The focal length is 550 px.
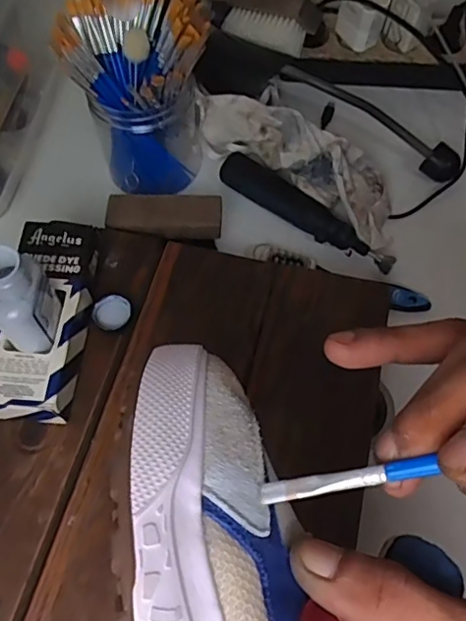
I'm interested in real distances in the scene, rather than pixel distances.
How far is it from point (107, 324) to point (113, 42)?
22.8 cm

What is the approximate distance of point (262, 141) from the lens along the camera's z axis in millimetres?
510

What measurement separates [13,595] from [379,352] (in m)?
0.28

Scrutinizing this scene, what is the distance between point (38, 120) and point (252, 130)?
8.40 inches

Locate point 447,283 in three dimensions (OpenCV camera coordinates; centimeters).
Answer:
(21.4, -2.7, 55.6)

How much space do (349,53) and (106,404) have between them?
1.368 ft

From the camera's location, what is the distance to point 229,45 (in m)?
0.55

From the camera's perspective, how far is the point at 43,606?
12.66 inches

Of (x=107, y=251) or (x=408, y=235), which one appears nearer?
(x=107, y=251)

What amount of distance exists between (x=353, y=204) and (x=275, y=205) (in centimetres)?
6.8

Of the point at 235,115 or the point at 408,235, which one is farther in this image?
the point at 408,235

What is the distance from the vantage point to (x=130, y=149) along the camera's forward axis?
48.5cm

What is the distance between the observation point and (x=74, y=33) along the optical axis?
0.42 meters

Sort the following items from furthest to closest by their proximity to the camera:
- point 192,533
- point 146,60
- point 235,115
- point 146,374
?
point 235,115 → point 146,60 → point 146,374 → point 192,533

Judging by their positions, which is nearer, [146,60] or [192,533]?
[192,533]

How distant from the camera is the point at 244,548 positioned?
0.17 m

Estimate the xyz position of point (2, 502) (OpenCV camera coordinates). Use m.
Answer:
(-0.148, 0.123, 0.348)

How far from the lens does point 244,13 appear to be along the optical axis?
0.55m

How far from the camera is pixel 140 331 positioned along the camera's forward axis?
0.40 metres

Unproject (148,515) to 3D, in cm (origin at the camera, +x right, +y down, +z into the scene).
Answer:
(-2.5, 6.0, 15.9)

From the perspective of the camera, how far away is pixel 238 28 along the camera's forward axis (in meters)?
0.56

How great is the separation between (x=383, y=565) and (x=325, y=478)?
1.37 inches

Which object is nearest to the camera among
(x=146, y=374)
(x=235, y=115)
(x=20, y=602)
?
(x=146, y=374)
